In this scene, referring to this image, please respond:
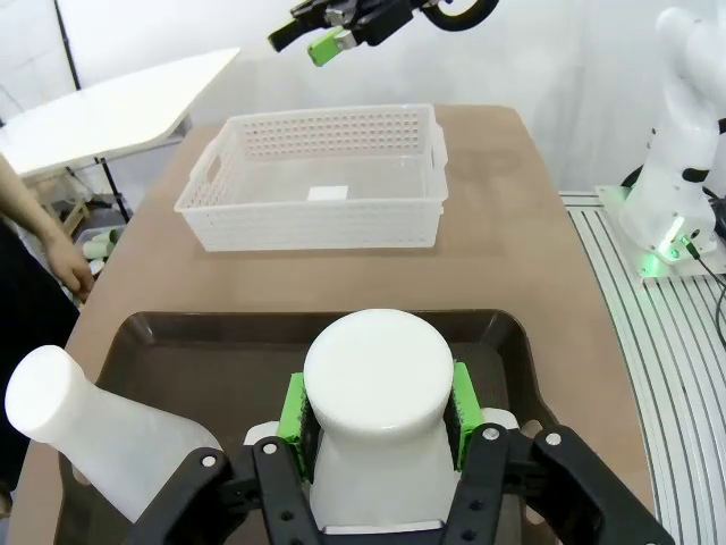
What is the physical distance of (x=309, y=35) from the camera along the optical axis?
1.210 metres

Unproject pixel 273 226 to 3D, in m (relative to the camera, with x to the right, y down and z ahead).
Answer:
(-0.094, -0.055, 0.424)

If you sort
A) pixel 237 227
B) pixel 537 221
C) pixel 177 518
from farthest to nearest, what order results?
pixel 537 221 > pixel 237 227 > pixel 177 518

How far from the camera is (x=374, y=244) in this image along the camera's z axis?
1.467 ft

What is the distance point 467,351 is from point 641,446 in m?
0.184

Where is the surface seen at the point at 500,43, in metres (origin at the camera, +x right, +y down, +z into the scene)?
(0.479, -0.814, 1.210)

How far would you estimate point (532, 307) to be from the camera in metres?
0.384

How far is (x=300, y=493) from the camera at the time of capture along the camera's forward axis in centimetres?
8.5

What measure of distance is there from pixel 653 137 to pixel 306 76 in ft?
3.728

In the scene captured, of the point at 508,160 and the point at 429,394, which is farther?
the point at 508,160

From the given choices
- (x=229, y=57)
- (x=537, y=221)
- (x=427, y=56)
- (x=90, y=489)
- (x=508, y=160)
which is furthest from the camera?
(x=427, y=56)

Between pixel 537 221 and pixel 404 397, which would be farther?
pixel 537 221

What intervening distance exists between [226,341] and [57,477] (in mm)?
230

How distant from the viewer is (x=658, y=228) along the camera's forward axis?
0.575 m

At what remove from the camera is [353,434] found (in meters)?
0.113

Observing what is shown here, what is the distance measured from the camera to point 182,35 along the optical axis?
117.5 cm

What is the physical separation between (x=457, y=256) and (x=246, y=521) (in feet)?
1.086

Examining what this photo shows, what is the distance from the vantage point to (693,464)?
372 mm

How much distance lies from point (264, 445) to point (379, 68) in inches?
55.88

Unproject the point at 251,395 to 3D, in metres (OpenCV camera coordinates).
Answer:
(-0.097, 0.102, 0.338)

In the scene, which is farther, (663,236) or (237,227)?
(663,236)

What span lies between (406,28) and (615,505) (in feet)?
4.698

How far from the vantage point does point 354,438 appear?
0.114m
